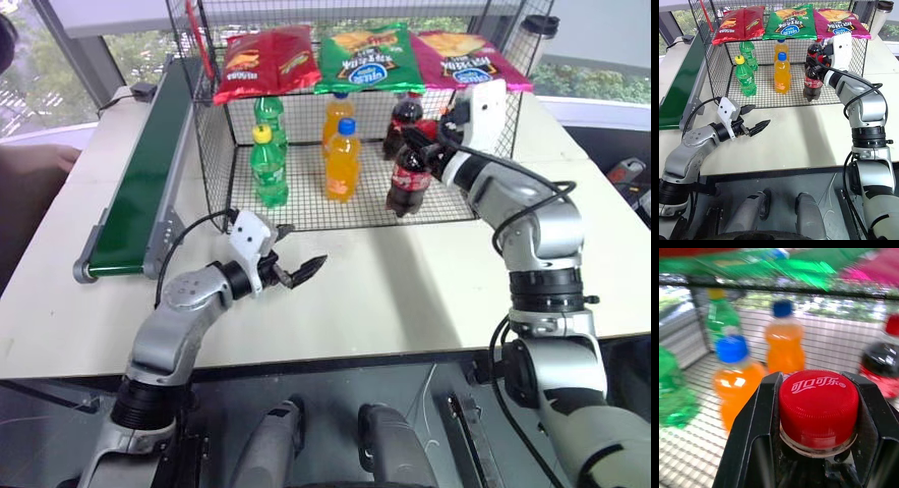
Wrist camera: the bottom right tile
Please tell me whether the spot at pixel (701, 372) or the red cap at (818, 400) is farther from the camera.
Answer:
the spot at pixel (701, 372)
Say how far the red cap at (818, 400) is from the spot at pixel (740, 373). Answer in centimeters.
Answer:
~13.5 cm
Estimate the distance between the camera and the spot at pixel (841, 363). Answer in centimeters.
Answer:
~42.9 cm
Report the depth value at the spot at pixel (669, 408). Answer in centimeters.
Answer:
~27.8 cm
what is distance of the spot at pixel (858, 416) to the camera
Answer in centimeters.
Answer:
~7.3 cm
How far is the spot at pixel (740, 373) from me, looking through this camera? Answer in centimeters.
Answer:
~19.5 cm
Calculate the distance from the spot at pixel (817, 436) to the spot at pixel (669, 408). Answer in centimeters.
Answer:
~27.0 cm
